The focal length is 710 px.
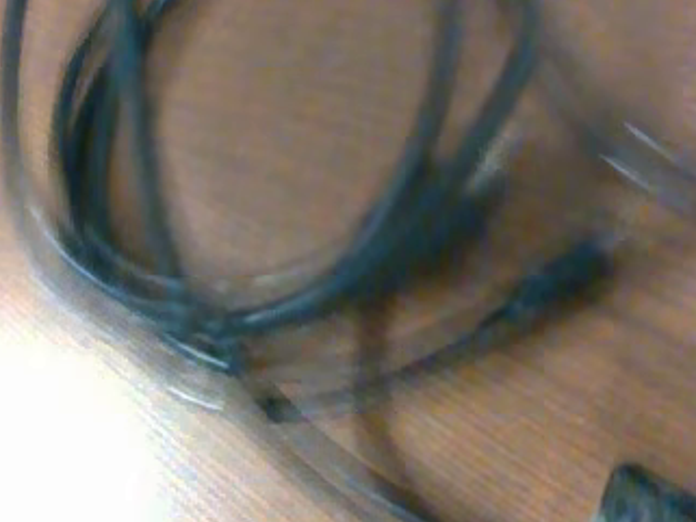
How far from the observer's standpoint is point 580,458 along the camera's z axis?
0.15 meters

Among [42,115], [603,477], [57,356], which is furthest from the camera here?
[42,115]

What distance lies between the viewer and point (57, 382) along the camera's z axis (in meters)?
0.19

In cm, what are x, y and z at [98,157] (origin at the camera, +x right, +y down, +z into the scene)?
(-7.8, -3.3, 21.3)

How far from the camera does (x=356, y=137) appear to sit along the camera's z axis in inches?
7.26

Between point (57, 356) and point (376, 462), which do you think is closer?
point (376, 462)

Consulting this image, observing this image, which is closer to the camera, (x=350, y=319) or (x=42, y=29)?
(x=350, y=319)

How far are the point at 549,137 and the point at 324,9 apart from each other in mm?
76

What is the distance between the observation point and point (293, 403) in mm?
169

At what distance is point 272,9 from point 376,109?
51 millimetres

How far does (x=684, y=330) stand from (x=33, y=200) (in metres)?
0.18

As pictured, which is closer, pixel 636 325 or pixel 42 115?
pixel 636 325

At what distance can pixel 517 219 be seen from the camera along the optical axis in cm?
16.4

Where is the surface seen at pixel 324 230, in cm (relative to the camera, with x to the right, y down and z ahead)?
(-0.7, -0.8, 18.0)

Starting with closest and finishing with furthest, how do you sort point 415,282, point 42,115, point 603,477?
1. point 603,477
2. point 415,282
3. point 42,115

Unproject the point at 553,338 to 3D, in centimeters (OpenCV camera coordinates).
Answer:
(4.3, 1.6, 15.5)

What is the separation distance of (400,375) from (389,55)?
85 mm

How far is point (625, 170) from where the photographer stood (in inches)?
6.30

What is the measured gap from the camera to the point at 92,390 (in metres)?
0.19

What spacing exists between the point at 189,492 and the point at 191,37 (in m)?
0.14

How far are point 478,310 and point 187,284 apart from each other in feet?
0.25

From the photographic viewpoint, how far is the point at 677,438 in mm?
142

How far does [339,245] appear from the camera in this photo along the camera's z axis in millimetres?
177
